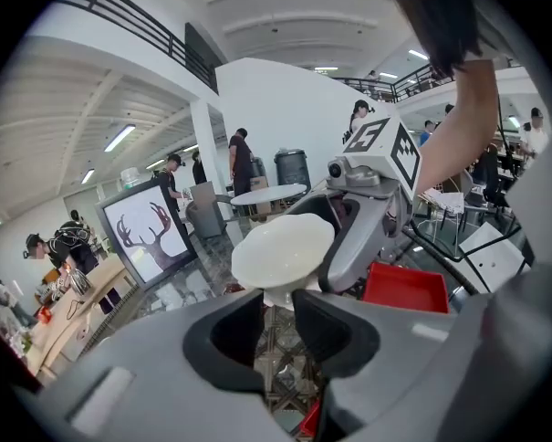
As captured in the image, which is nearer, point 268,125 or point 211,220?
point 211,220

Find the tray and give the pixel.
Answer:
(405, 289)

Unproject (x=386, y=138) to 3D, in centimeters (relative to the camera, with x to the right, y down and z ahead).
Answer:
(10.5, -7.9, 9.8)

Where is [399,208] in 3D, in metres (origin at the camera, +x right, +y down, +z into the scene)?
(0.112, -0.011, 0.100)

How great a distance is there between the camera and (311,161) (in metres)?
2.93

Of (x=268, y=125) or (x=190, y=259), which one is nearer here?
(x=190, y=259)

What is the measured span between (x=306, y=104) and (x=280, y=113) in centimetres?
60.1

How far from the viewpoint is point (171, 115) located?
7.141 feet

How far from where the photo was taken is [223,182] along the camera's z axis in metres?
2.54

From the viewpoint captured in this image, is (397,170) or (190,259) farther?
(190,259)

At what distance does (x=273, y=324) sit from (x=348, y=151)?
0.768 feet

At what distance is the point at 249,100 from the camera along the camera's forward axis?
2.44 m

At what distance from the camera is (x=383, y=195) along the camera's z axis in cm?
9.5

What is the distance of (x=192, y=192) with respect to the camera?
414mm

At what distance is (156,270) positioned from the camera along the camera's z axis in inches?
9.16

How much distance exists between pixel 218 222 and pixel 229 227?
2.34 inches

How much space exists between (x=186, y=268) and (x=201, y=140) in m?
2.58

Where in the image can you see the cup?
[280,252]

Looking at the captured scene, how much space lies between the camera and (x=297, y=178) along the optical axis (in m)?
2.37
